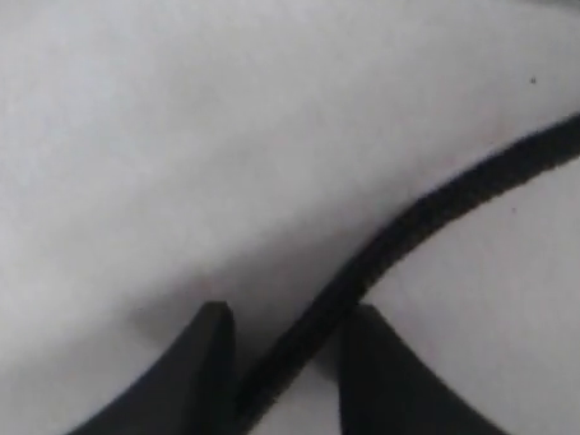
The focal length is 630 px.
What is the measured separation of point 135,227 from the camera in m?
0.117

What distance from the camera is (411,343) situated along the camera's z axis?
0.125m

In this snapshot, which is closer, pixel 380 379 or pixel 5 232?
pixel 380 379

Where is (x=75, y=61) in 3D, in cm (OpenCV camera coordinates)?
(-3.8, -2.7, 10.9)

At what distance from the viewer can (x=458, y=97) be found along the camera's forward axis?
0.113 m

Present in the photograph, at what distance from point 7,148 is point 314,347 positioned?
0.068 m

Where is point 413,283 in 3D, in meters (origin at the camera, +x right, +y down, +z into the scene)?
(0.024, 0.013, 0.122)

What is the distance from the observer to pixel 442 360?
126 mm

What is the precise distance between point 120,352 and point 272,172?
0.151 feet

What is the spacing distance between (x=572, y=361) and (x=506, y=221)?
0.032m

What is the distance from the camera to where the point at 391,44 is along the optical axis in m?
0.110

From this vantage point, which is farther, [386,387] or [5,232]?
[5,232]

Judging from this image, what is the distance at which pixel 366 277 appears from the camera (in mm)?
119

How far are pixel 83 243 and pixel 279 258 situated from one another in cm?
3.7

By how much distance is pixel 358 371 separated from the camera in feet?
0.332

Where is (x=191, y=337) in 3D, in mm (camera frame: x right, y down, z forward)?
(-16, 19, 100)

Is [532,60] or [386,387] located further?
[532,60]

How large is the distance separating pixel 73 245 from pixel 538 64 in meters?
0.091

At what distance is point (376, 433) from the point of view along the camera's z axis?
8.9 cm

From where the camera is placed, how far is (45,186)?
0.375ft

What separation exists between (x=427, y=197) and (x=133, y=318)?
0.060m
